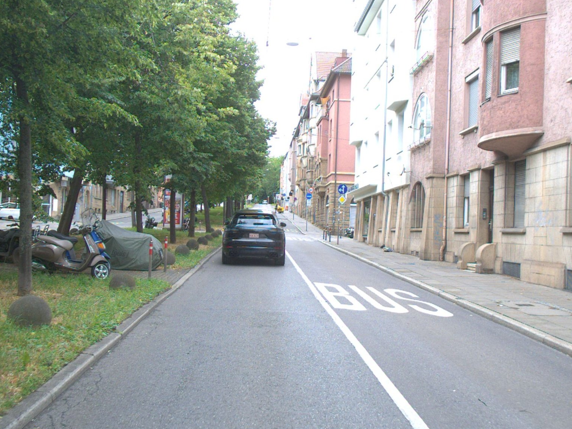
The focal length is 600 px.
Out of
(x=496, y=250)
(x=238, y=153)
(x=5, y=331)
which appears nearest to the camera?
(x=5, y=331)

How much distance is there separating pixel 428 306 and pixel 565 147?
597cm

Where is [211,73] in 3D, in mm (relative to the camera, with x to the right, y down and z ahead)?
(-2436, -4370, 19600)

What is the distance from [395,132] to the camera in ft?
97.8

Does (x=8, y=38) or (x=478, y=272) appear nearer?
(x=8, y=38)

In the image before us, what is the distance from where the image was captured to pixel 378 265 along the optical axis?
2101cm

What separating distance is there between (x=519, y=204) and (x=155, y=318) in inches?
497

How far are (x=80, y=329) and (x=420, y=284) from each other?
1040 centimetres

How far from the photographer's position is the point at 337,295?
1208cm

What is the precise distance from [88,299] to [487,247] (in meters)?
12.9

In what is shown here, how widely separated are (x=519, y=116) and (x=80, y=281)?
1184cm

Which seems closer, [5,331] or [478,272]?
[5,331]

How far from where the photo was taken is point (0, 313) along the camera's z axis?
741 centimetres

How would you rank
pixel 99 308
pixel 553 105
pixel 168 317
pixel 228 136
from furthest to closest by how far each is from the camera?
pixel 228 136 → pixel 553 105 → pixel 168 317 → pixel 99 308

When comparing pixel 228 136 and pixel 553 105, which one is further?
pixel 228 136

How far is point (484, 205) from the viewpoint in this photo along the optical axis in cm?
2017

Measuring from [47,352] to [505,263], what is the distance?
1490 centimetres

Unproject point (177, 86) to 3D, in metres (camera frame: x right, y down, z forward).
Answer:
(-2.82, -3.16, 15.61)

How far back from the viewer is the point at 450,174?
23215mm

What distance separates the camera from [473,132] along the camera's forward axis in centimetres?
2112

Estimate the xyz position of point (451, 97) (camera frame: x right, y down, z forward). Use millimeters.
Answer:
(6432, -4345, 23718)

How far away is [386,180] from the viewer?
31.6 m

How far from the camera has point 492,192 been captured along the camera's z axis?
20122 mm
